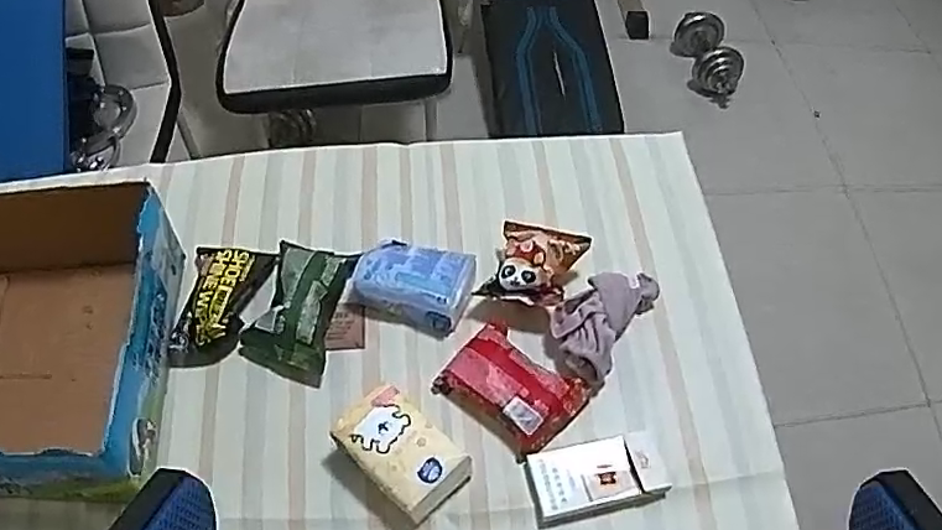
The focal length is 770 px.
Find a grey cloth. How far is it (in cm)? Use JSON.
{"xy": [600, 316], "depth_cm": 65.0}
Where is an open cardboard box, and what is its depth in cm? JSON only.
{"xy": [0, 341], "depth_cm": 61.9}
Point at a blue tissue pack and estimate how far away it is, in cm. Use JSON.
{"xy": [415, 281], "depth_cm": 66.8}
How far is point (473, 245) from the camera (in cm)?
73.6
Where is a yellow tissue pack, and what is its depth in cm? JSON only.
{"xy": [402, 452], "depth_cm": 56.4}
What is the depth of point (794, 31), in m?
2.197
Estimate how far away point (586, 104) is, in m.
1.761
